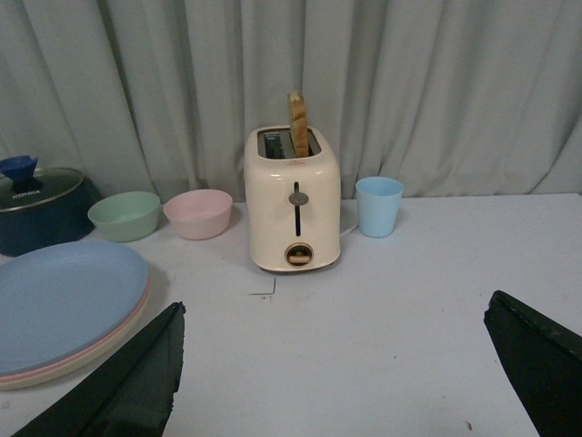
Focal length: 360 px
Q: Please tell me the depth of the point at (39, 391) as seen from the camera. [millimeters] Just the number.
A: 372
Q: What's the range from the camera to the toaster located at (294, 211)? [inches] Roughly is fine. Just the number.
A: 18
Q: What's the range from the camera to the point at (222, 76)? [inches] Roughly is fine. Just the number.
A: 22
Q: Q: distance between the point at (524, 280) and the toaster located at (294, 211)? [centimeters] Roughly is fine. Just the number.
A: 34
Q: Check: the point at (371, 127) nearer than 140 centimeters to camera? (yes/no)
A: Yes
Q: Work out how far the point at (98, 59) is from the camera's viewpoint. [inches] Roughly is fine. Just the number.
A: 22
